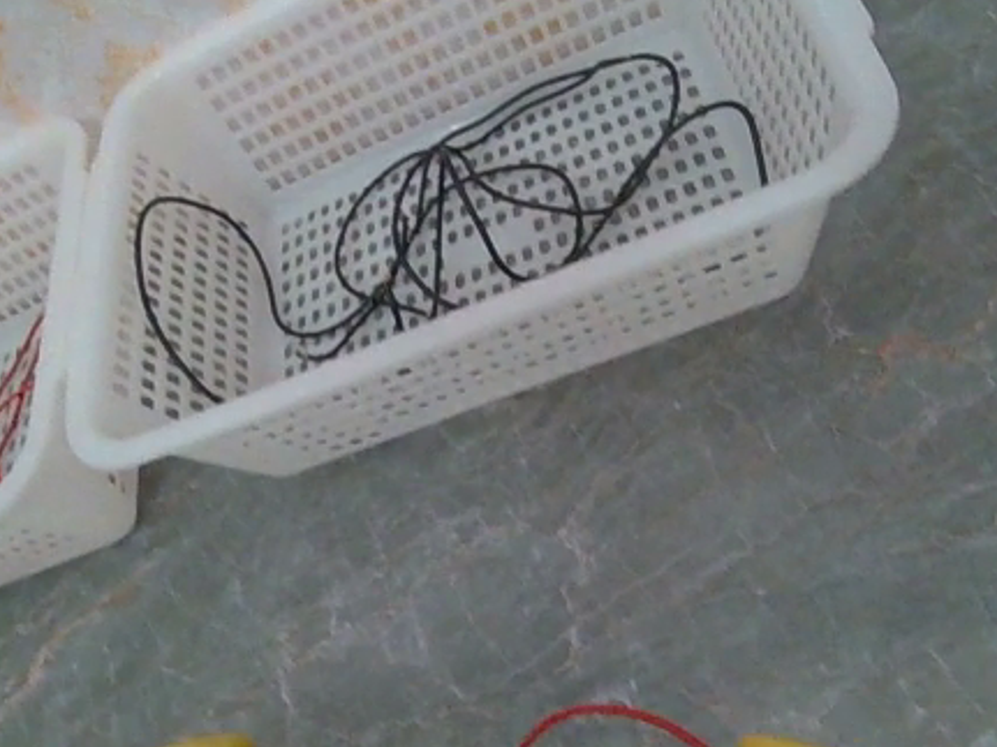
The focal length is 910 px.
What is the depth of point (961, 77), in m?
0.415
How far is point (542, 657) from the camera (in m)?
0.367
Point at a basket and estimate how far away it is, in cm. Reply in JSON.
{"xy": [264, 121], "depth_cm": 51.9}
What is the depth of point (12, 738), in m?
0.457
